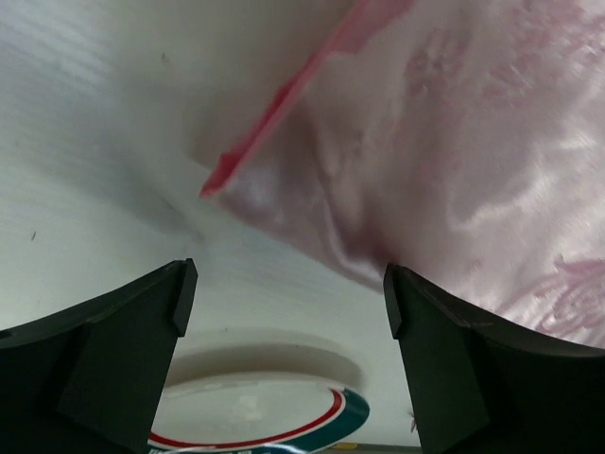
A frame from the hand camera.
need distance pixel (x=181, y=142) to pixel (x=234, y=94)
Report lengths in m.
roughly 0.025 metres
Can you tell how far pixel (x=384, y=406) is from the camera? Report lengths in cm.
Its depth is about 34.9 centimetres.
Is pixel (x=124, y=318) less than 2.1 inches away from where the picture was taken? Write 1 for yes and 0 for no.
0
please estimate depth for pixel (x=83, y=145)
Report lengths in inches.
Roughly 4.7 inches.
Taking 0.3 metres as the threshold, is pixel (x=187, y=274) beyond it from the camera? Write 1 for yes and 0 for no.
0
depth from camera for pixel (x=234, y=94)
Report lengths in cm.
I'd say 11.3 centimetres.
